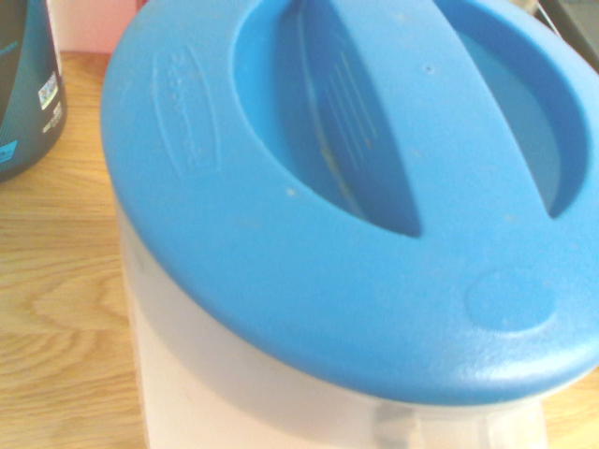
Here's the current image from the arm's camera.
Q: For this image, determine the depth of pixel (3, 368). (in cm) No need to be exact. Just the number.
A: 29
